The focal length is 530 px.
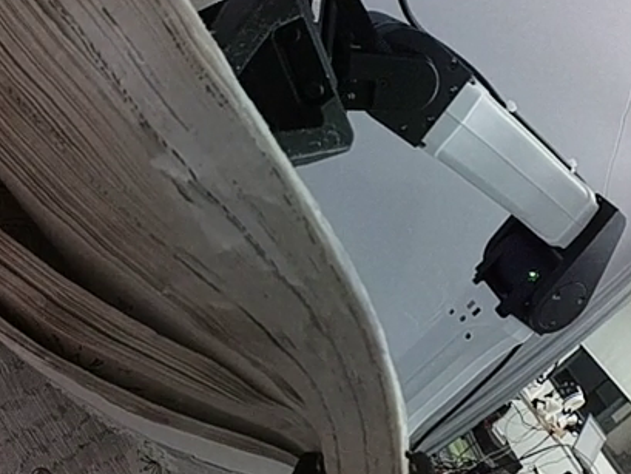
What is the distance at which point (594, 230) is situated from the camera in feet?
1.260

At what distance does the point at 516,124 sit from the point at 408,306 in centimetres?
38.9

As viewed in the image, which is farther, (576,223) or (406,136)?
(576,223)

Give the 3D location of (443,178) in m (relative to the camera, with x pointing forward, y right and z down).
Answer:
(0.606, 0.151, -0.069)

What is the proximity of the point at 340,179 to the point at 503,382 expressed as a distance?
40.8 centimetres

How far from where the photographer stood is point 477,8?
51.8 cm

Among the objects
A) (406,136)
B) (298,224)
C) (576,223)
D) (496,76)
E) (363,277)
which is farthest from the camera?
(363,277)

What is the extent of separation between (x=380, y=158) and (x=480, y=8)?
0.204 meters

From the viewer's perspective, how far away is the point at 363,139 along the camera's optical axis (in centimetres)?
57.5

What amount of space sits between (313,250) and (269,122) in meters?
0.112

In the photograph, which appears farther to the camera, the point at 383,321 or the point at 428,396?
the point at 383,321

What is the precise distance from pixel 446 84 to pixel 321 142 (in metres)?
0.143

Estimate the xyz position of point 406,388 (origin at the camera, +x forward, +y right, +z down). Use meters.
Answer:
(0.474, 0.083, 0.142)

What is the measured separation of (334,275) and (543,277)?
1.262 feet

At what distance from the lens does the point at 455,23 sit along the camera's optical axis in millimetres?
524

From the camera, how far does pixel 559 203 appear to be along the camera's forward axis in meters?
0.374

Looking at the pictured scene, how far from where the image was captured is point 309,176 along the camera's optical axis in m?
0.586

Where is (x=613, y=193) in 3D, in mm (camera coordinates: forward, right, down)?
(645, 411, -56)

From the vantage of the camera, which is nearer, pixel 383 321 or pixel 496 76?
pixel 496 76

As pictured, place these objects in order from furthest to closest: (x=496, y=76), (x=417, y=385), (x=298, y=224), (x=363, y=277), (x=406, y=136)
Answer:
(x=363, y=277), (x=496, y=76), (x=417, y=385), (x=406, y=136), (x=298, y=224)

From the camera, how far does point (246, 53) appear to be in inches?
6.38

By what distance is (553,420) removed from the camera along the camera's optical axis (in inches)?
96.60

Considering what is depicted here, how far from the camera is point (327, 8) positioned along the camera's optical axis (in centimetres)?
26.8
